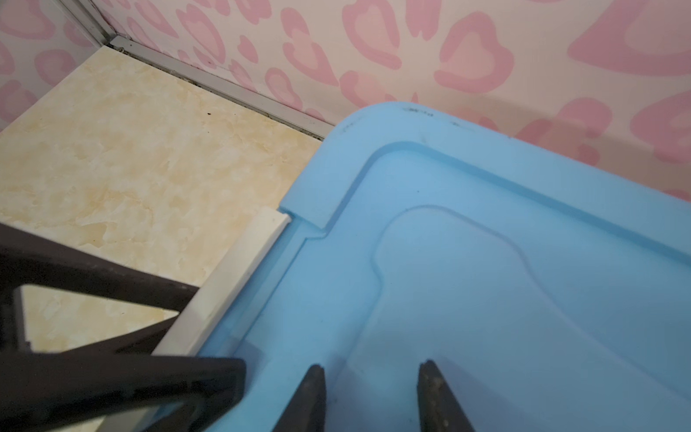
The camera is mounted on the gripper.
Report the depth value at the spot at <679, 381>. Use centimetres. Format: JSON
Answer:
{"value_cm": 8.1}
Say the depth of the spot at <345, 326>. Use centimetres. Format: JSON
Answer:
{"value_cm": 10.4}
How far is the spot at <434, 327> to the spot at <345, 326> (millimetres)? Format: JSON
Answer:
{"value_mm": 31}
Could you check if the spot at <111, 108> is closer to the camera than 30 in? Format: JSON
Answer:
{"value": true}
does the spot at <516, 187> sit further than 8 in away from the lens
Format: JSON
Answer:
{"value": false}
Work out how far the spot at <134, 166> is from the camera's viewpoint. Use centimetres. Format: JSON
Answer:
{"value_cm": 39.4}
